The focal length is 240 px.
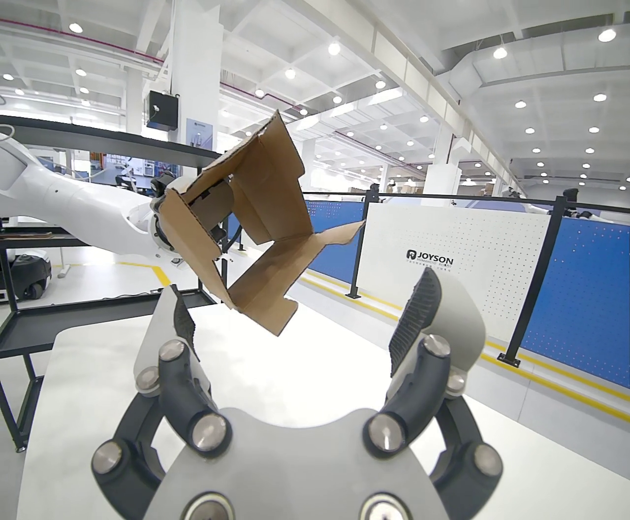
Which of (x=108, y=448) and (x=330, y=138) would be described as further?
(x=330, y=138)

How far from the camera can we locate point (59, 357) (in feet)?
1.272

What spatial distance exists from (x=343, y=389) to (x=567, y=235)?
149.4cm

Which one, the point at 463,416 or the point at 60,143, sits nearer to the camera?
the point at 463,416

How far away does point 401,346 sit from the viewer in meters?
0.090

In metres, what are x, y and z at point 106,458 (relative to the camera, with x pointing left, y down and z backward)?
(0.053, 0.052, -0.060)

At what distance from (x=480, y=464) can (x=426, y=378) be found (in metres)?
0.025

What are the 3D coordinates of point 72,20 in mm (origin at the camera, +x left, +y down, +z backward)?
(3563, -3701, -3122)

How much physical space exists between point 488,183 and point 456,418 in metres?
7.558

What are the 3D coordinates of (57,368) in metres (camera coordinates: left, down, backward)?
(0.393, 0.169, -0.361)

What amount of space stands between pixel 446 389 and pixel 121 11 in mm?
5476

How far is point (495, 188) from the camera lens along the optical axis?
573.1 cm

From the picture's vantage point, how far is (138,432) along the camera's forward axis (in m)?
0.070

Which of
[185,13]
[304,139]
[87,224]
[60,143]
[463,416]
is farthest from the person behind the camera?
[304,139]

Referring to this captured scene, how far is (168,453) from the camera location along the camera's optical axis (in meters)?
0.275

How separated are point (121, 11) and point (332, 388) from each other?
5411mm

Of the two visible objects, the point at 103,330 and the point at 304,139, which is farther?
the point at 304,139

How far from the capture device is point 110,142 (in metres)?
0.726

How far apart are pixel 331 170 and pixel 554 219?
6015 millimetres

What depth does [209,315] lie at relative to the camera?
598mm

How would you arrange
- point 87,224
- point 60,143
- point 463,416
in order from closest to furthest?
point 463,416 → point 87,224 → point 60,143

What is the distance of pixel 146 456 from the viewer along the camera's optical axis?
0.068 m

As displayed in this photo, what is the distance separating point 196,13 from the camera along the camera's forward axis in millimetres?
2846
